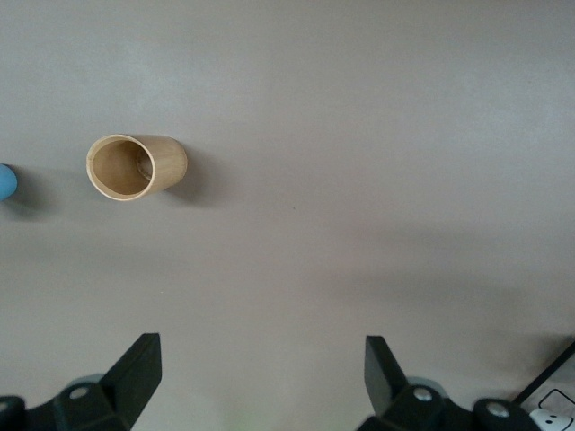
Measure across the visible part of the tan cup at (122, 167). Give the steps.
Physical size ≈ 13.4 cm
Opposite edges: (86, 167), (186, 167)
Apparent size = 186 - 86 = 100 px
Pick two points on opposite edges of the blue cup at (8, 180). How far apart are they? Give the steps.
Physical size ≈ 4.6 cm
Opposite edges: (8, 167), (8, 197)
Apparent size = 197 - 167 = 30 px
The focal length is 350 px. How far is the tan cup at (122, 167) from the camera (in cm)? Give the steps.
Depth = focal length * physical size / apparent size = 350 * 13.4 / 100 = 46.9 cm
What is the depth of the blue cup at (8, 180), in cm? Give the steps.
Depth = focal length * physical size / apparent size = 350 * 4.6 / 30 = 53.7 cm
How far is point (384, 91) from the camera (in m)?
0.503
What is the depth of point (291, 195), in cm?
54.0
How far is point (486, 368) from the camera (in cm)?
59.6
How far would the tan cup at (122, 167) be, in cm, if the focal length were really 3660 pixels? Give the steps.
Depth = focal length * physical size / apparent size = 3660 * 13.4 / 100 = 490.4 cm
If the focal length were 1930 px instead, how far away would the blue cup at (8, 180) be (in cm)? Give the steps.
Depth = focal length * physical size / apparent size = 1930 * 4.6 / 30 = 295.9 cm
